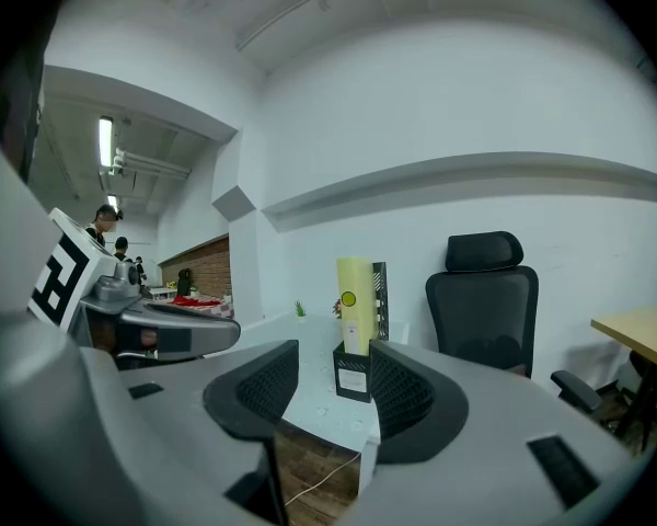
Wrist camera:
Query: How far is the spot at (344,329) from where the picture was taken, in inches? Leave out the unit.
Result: 13.0
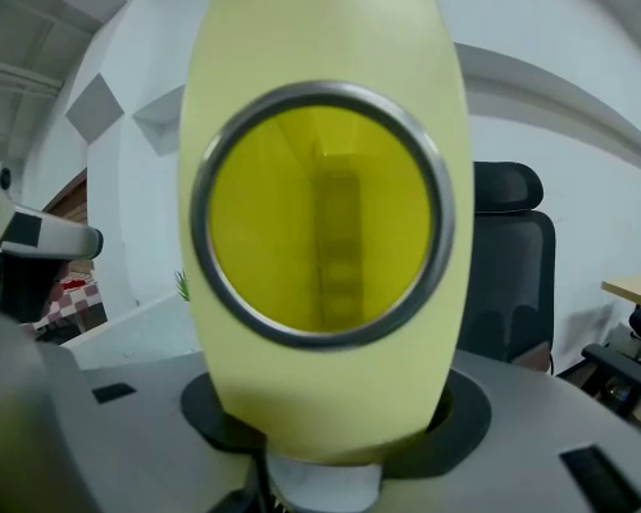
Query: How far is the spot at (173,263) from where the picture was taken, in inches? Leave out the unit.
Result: 28.8
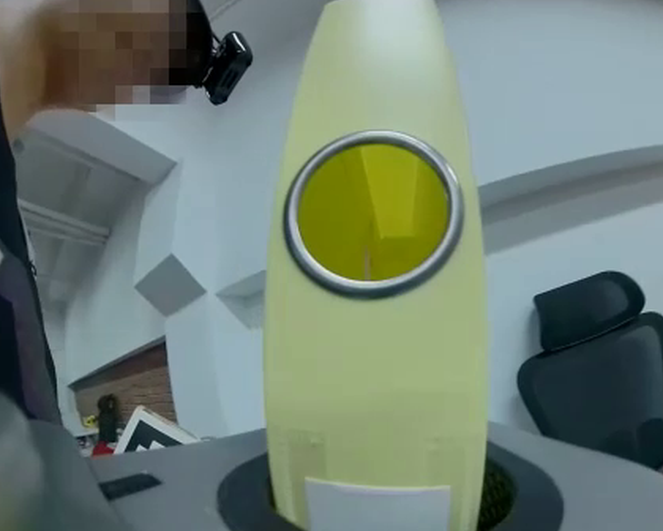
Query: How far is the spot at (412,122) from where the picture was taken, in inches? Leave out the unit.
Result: 2.7
